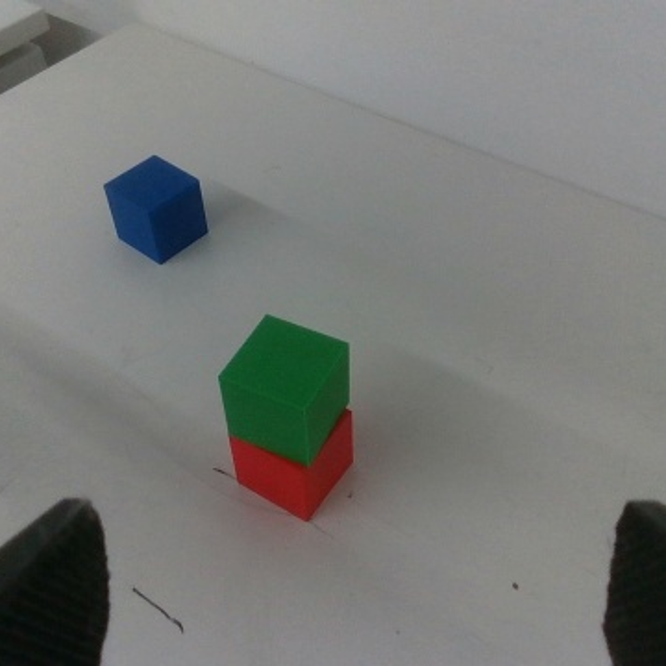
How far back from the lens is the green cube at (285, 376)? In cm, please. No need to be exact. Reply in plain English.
From the lens, the green cube at (285, 376) is about 42 cm away.

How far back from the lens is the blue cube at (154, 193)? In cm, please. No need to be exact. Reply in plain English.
From the lens, the blue cube at (154, 193) is about 59 cm away.

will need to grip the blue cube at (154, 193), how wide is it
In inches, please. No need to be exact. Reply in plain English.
The width of the blue cube at (154, 193) is 3 in.

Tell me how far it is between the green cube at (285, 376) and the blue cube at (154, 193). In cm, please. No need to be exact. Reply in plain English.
The green cube at (285, 376) and the blue cube at (154, 193) are 24 cm apart.

